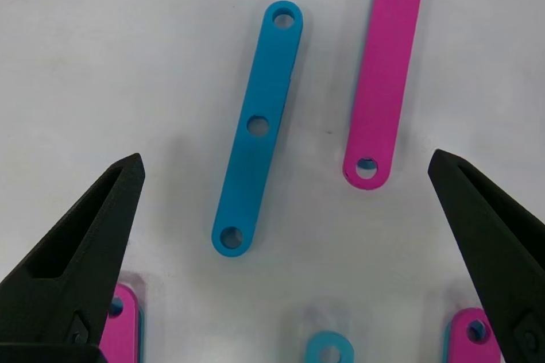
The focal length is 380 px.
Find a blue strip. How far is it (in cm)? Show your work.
Pixel: (236, 217)
Opposite edges: (227, 255), (288, 2)
Span in the image = √((288 − 227)² + (255 − 2)²) = 260 px
Actual span ≈ 11.8 cm
Distance from the camera = focal length × actual span / span in the image = 380 × 11.8 / 260 = 17.2 cm
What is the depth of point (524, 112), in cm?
17.5
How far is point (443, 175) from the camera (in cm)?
11.7
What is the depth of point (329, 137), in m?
0.17
